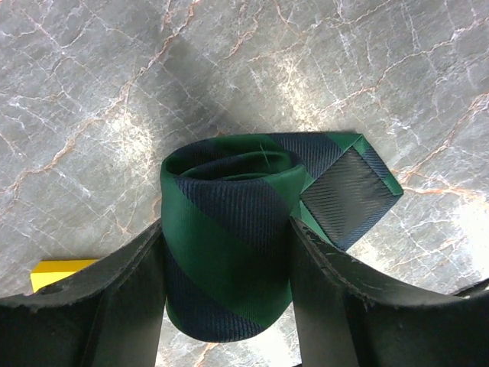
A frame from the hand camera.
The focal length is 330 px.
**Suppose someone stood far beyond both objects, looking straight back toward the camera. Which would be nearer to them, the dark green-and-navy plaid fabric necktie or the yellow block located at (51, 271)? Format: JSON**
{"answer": "the yellow block"}

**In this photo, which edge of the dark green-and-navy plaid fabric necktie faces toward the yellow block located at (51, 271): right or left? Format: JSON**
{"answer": "left"}

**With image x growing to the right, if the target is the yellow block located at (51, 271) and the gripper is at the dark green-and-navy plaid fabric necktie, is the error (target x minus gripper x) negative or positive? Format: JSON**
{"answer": "negative"}

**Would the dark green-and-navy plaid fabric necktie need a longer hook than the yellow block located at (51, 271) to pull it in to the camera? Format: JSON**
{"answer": "no"}

